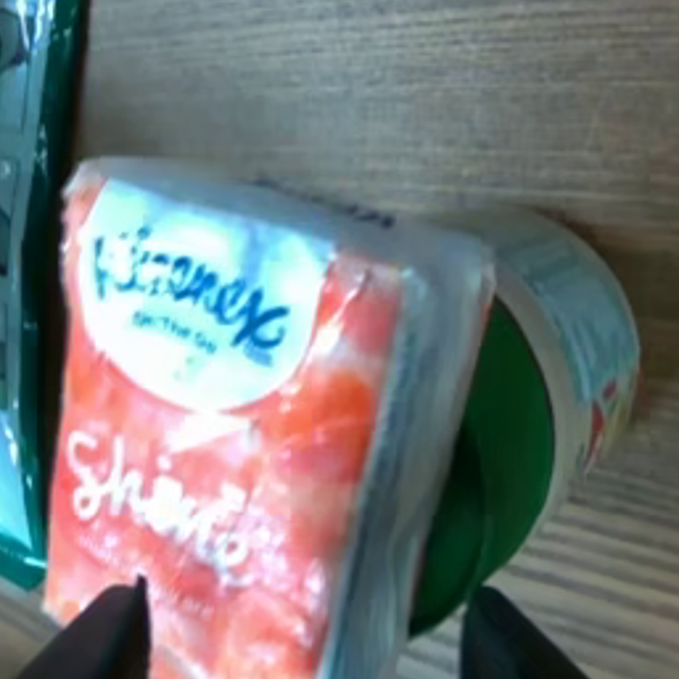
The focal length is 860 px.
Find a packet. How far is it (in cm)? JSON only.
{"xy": [278, 313], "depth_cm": 9.9}
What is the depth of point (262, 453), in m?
0.104
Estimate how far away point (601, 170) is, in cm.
18.1
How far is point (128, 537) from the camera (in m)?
0.117
